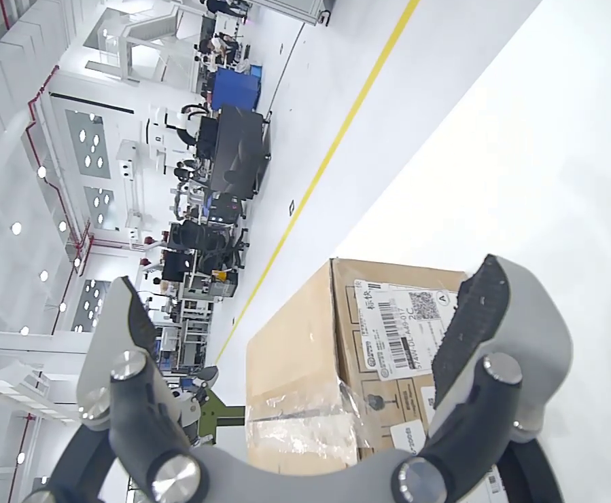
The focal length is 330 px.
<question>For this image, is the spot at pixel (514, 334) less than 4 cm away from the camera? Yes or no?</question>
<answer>No.</answer>
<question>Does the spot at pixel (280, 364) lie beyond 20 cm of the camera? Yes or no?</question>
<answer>Yes.</answer>
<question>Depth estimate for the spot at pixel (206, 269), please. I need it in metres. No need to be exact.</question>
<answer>Maybe 4.42 m.</answer>
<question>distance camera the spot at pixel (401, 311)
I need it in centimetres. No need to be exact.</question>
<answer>28 cm or so.</answer>
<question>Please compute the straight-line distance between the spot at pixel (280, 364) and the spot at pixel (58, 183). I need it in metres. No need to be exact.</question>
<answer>Roughly 8.00 m in a straight line.</answer>
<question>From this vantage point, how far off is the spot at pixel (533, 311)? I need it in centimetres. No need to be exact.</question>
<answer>Somewhere near 8 cm.</answer>
